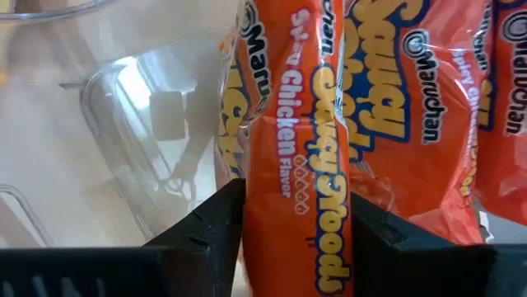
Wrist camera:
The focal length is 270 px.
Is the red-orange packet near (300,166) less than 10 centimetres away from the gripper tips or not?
yes
